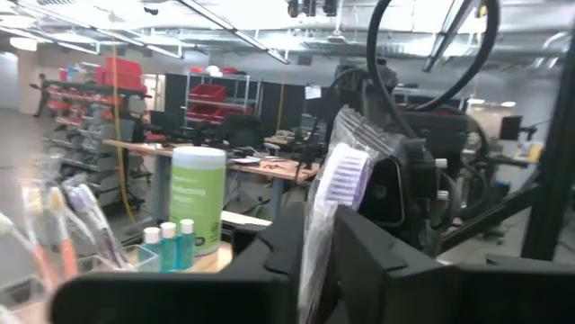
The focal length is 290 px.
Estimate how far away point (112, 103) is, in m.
2.501
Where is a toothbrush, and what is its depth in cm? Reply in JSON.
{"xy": [57, 196], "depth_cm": 34.1}
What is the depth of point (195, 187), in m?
0.565
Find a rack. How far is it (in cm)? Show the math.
Position in the image: (210, 103)
Edge pixels: (185, 97), (261, 101)
Apparent span = sqrt((261 - 185)**2 + (101 - 97)**2) = 76 px
Physical span ~ 129.3 cm
Distance = focal length * physical span / apparent span = 290 * 129.3 / 76 = 493.4 cm
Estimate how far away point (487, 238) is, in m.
3.234
